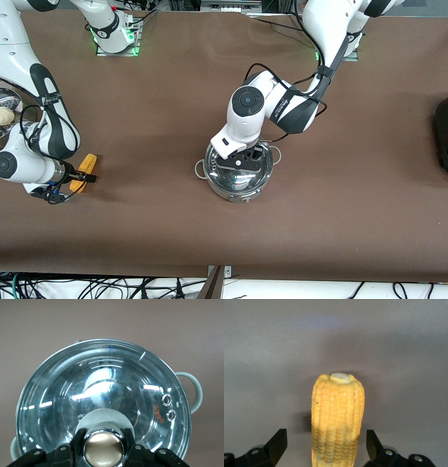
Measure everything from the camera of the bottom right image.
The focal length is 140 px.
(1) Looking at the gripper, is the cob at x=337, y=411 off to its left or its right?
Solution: right
